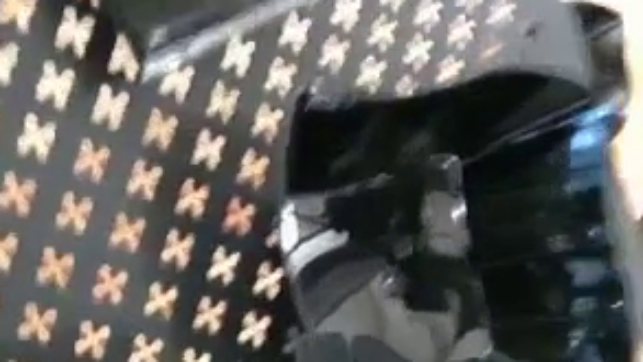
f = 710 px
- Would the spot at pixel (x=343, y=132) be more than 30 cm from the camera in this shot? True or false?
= false
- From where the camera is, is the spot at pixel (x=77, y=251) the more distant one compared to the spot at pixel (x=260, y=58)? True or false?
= false
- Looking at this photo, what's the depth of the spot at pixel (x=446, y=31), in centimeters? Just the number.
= 19.0
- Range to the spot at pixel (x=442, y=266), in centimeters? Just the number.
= 17.2
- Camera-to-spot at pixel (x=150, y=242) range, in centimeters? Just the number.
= 14.4
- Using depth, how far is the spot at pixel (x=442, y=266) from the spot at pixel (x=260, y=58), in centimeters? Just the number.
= 6.5
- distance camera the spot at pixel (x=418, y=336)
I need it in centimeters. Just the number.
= 16.5
